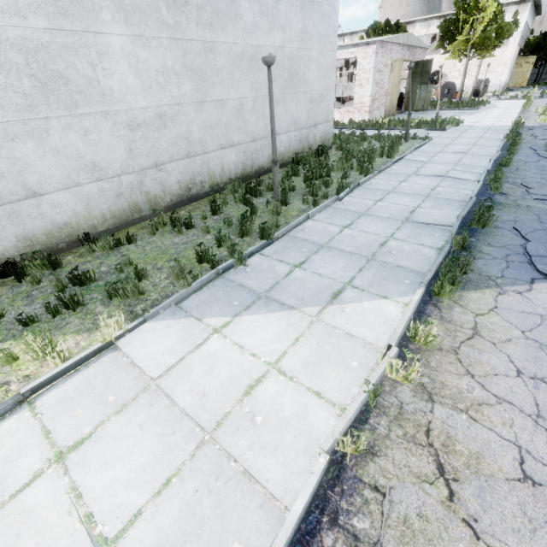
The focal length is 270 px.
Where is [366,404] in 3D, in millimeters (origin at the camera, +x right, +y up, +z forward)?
(964, -1364, 2844)

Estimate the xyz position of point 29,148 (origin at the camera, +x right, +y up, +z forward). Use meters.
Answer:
(-4.70, 2.41, 5.27)

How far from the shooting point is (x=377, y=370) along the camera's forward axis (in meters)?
3.01

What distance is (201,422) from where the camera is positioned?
280cm

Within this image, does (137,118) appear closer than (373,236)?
No

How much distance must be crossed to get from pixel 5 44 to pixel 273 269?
5955 mm

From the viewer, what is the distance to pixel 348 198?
7.92 meters

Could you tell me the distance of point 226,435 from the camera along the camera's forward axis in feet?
8.80

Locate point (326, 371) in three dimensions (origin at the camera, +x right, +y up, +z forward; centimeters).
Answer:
(62, -115, 321)

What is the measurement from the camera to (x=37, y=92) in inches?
201

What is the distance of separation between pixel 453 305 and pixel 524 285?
4.40 ft

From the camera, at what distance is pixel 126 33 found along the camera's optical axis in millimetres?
5898

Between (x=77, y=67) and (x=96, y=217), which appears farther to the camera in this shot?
(x=96, y=217)

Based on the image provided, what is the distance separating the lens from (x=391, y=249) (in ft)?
17.7

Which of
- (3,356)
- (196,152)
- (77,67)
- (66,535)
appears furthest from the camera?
(196,152)

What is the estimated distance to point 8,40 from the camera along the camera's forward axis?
466cm

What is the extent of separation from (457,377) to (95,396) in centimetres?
410

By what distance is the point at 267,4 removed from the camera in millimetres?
8430

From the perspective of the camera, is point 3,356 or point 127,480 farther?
point 3,356

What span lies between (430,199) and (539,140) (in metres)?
10.3

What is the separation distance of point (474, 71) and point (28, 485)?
58.3 m

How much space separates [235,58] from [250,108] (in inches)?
55.4

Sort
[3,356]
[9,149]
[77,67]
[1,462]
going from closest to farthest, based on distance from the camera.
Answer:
[1,462] → [3,356] → [9,149] → [77,67]
